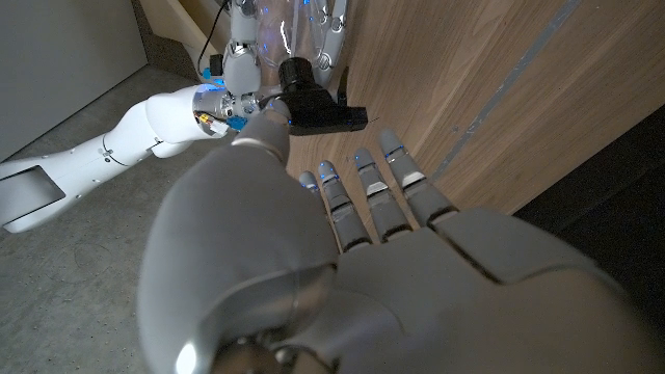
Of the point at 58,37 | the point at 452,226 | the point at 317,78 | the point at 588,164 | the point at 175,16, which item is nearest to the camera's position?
the point at 452,226

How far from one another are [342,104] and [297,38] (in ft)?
0.229

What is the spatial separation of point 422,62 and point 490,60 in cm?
11.0

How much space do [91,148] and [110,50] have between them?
1.076 m

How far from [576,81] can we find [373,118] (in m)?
0.340

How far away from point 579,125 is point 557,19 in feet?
0.697

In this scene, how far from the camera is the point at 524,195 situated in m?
0.584

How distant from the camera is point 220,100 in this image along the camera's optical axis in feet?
0.993

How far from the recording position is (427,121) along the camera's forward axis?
47.4 centimetres

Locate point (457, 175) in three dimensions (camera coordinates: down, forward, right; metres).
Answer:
(-0.041, 0.561, 0.316)

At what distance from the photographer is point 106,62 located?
3.541ft

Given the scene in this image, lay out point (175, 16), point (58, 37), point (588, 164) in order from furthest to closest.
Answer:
1. point (175, 16)
2. point (58, 37)
3. point (588, 164)

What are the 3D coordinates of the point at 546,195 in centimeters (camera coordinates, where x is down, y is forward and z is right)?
(0.6, 56.5, 53.5)

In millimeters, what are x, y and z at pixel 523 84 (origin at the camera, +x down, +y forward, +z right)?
(-175, 406, 344)

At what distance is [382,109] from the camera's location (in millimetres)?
468

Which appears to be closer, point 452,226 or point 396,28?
point 452,226

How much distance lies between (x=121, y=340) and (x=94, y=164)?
1.797 ft

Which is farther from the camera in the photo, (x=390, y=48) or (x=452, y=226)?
(x=390, y=48)

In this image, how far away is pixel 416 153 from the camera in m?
0.531

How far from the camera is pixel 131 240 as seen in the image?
813 mm

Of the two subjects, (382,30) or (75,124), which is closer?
(382,30)

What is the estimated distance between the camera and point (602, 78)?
0.385 metres

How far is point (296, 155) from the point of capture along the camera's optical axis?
0.576 metres
